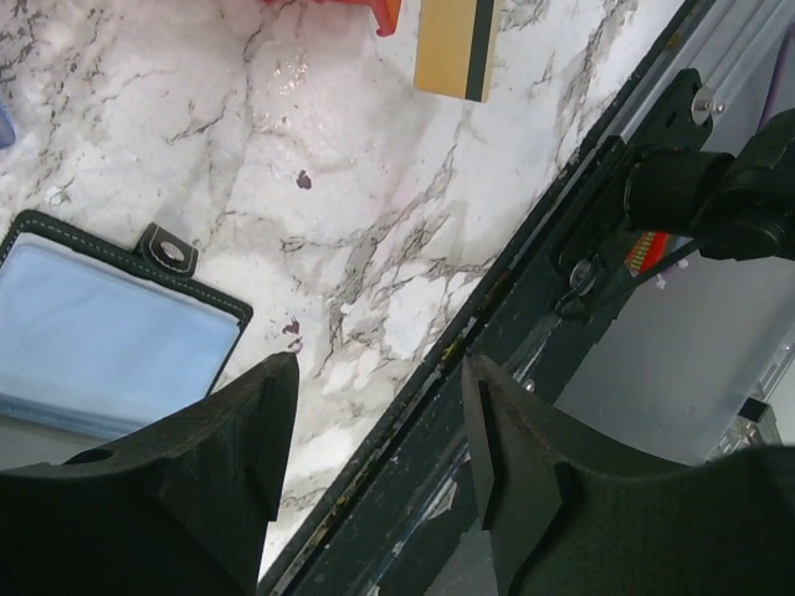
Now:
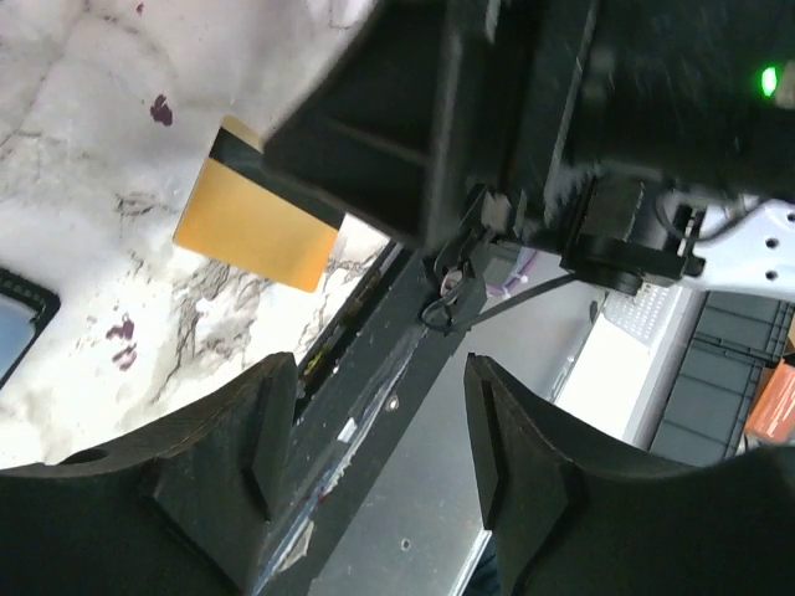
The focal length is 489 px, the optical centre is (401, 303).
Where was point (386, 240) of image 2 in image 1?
[504, 243]
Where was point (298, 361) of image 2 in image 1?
[427, 350]
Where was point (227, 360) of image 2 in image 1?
[369, 348]
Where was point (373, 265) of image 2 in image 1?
[494, 265]
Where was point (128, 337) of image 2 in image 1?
[296, 332]
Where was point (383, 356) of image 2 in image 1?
[514, 345]
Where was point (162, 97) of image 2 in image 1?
[303, 171]
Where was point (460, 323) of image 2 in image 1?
[599, 312]
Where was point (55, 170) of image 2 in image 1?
[244, 231]
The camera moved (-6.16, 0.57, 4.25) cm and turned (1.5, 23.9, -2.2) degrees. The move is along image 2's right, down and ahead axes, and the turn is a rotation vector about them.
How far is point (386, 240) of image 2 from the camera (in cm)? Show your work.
Same point in image 1: (504, 243)
Lens distortion: small
Corrected for the turn = (504, 243) rotated by (-1.5, -23.9, 2.2) degrees = (299, 256)
Shift in x = 299 - 386 = -87 px
Pixels from centre = 299 - 401 = -102 px
Depth = (focal length · move right - pixels from centre · move ahead) / shift = (489 · (-6.16) - (-102) · 4.25) / (-87) = (-3012.24 - (-433.5)) / (-87) = -2578.74 / (-87) = 29.6 cm
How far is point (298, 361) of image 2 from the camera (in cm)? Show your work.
Same point in image 1: (427, 350)
Lens distortion: small
Corrected for the turn = (427, 350) rotated by (-1.5, -23.9, 2.2) degrees = (212, 364)
Shift in x = 212 - 298 = -86 px
Pixels from centre = 212 - 401 = -189 px
Depth = (focal length · move right - pixels from centre · move ahead) / shift = (489 · (-6.16) - (-189) · 4.25) / (-86) = (-3012.24 - (-803.25)) / (-86) = -2208.99 / (-86) = 25.7 cm
